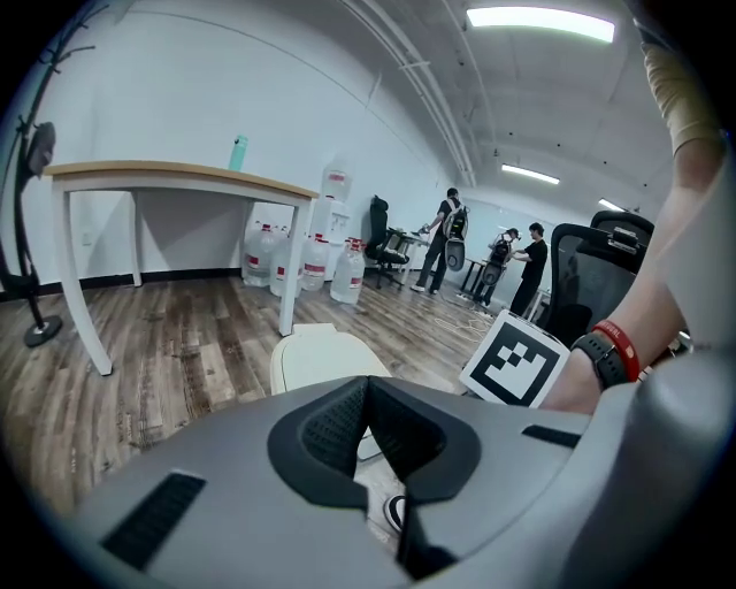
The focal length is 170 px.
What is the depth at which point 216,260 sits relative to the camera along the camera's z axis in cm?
134.4

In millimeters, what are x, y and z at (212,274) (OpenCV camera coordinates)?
(-1488, -163, 1351)

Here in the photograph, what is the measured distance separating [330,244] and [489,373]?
6.484 feet

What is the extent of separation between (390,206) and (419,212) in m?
1.169

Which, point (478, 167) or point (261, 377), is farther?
point (478, 167)

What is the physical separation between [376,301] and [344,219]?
102.5 cm

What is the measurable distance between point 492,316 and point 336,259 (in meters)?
2.874

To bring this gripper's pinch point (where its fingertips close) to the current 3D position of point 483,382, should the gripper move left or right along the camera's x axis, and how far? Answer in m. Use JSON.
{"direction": "right", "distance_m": 0.091}

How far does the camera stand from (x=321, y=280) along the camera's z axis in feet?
5.851

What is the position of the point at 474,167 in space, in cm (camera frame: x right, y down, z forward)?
(339.5, -398.4, 444.8)

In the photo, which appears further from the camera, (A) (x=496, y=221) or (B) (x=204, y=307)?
(A) (x=496, y=221)

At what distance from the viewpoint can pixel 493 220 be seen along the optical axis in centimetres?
447.0

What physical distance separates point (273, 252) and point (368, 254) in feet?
5.041

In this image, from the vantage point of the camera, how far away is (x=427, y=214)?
408.4 cm

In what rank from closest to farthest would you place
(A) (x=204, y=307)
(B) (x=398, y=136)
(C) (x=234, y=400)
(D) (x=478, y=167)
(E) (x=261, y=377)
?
(C) (x=234, y=400), (E) (x=261, y=377), (A) (x=204, y=307), (B) (x=398, y=136), (D) (x=478, y=167)

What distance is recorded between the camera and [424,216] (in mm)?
4058

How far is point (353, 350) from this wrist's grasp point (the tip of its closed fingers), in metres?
0.313

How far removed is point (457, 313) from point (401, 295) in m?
0.874

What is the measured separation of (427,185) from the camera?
3585 millimetres

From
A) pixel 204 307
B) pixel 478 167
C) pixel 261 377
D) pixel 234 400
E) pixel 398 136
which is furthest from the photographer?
pixel 478 167

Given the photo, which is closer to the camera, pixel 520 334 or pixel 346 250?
pixel 520 334

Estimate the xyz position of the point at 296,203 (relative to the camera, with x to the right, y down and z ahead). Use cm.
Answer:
(-32.1, -39.4, 70.4)

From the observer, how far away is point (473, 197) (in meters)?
4.740

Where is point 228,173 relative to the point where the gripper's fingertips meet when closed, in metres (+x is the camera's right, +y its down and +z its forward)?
(-0.489, -0.461, 0.331)

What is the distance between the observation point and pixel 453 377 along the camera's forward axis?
1.073 metres

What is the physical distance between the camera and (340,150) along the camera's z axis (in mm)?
1803

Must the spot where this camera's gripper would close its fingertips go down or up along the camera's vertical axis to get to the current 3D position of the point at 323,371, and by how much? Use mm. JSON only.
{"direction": "down", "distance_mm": 104}
